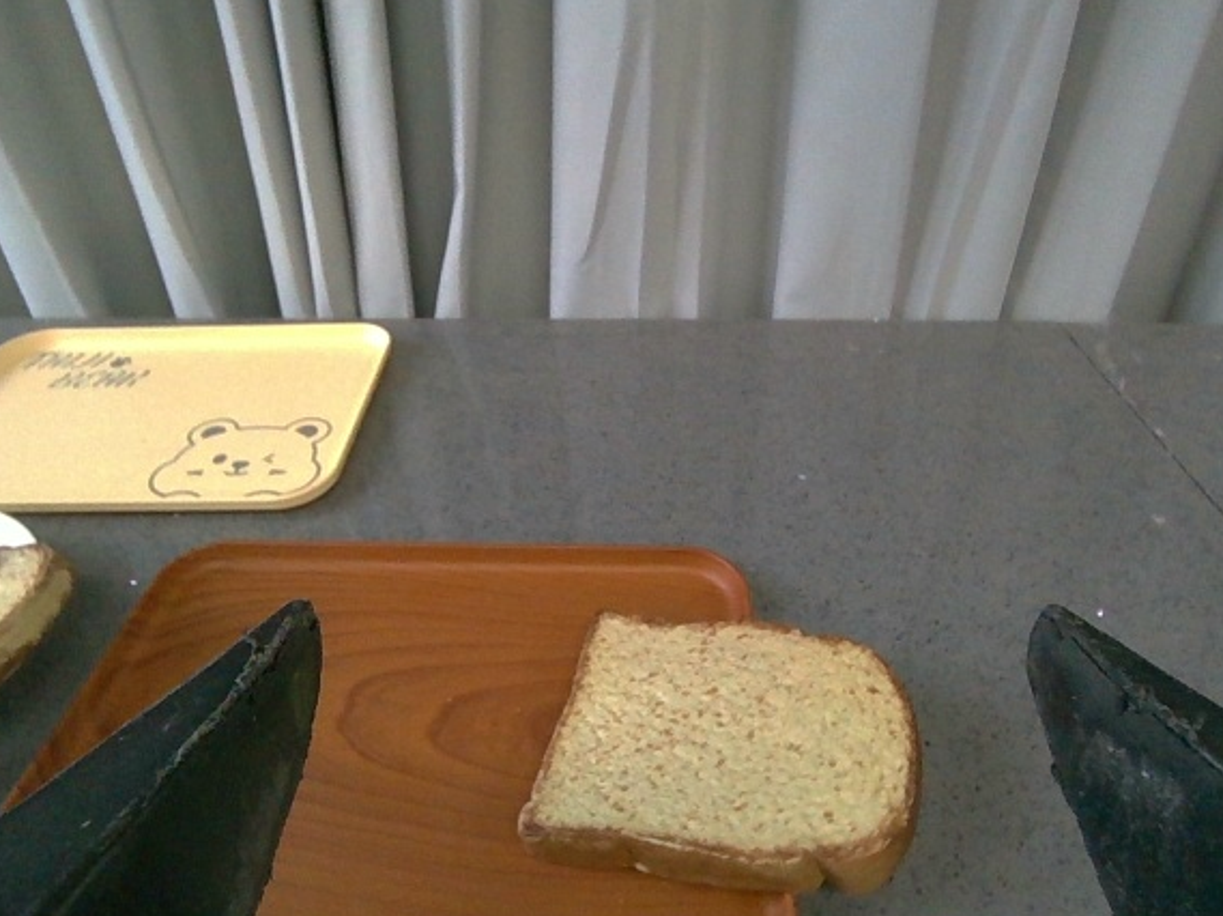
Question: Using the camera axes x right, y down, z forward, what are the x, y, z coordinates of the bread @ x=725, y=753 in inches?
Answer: (1.8, 4.9, 13.1)

